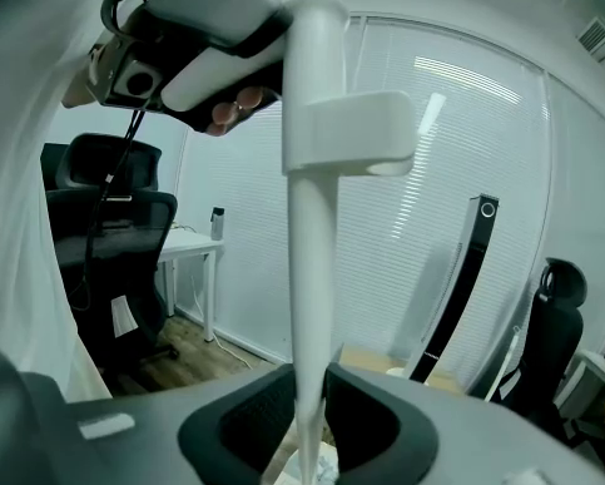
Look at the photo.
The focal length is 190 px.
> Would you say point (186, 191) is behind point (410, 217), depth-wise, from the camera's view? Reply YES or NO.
YES
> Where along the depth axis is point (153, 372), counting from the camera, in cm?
79.8 centimetres
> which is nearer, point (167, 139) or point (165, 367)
point (165, 367)
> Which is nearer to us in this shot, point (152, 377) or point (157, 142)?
point (152, 377)
